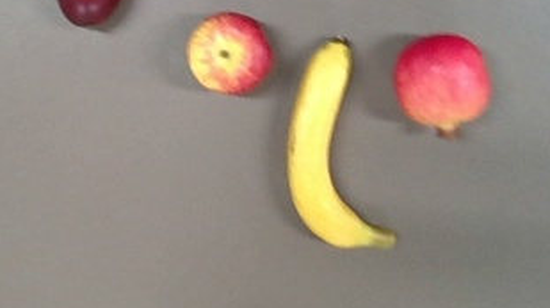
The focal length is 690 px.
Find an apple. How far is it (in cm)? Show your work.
Position in the image: (230, 47)
Edges: (187, 52), (273, 52)
Size in the image = 273 - 187 = 86 px
Real size ≈ 7.0 cm
Distance from the camera = focal length · real size / size in the image = 690 · 7.0 / 86 = 56.2 cm
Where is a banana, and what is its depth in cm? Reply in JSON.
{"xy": [317, 202], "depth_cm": 60.0}
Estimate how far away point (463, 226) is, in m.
0.624
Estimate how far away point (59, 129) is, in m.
0.663
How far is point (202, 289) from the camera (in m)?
0.660
